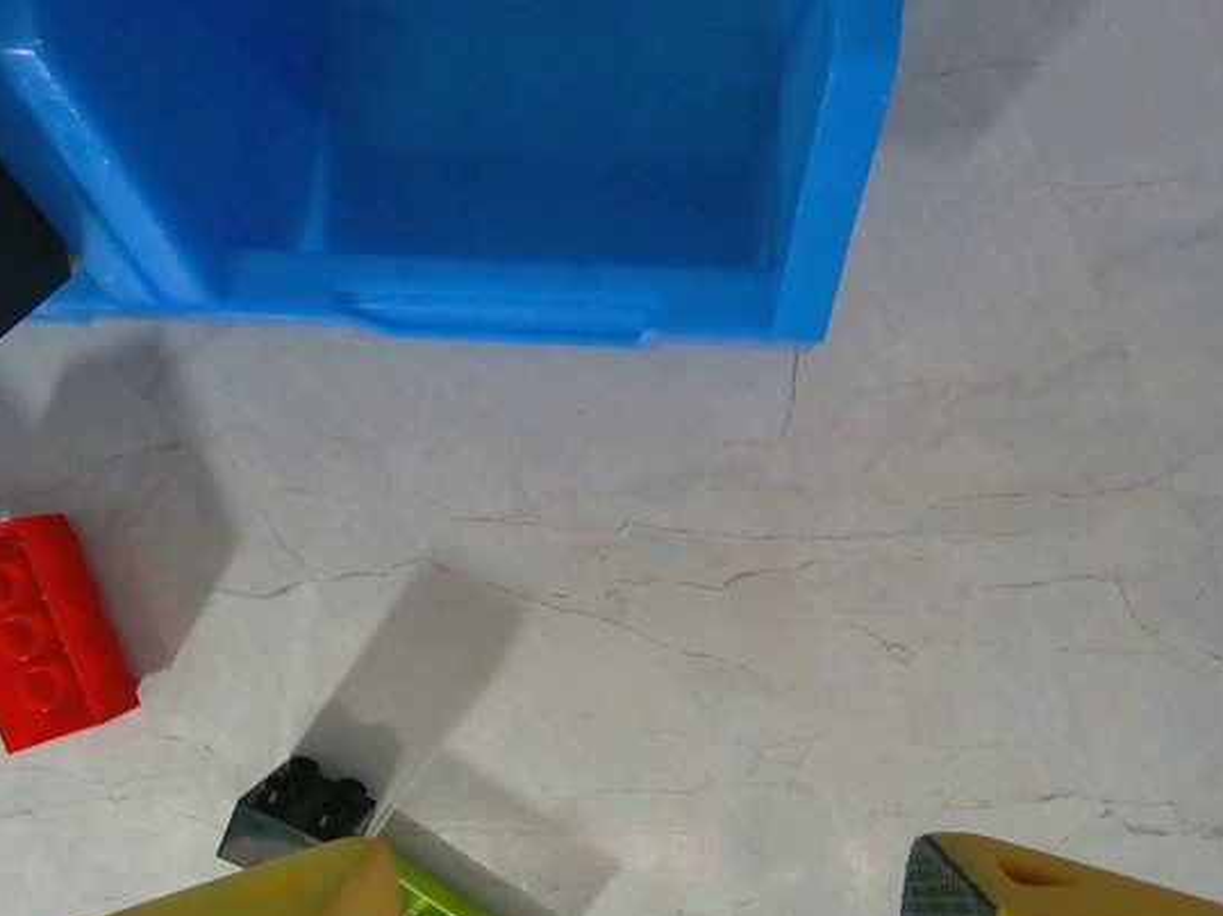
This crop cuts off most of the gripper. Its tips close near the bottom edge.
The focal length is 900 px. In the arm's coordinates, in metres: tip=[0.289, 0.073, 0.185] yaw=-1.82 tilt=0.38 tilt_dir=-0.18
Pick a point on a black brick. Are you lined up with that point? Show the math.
Black brick: pixel (305, 808)
Spot straight below the gripper: (668, 622)
Offset right in the image ≈ -0.106 m
Offset up in the image ≈ -0.051 m
Image right, in the arm's axes = (cos(yaw), sin(yaw)) = (cos(-1.82), sin(-1.82)) = (-0.247, -0.969)
Image up, in the arm's axes = (-sin(yaw), cos(yaw)) = (0.969, -0.247)
Move = offset right · image right + offset up · image up = -0.106 · (-0.247, -0.969) + (-0.051) · (0.969, -0.247) = (-0.023, 0.115) m
Target = tip + move = (0.289, 0.073) + (-0.023, 0.115) = (0.266, 0.188) m
Length of the move = √((-0.023)² + 0.115²) = 0.117 m
Lined up (within 0.02 m)? 0.117 ≥ 0.02, so no
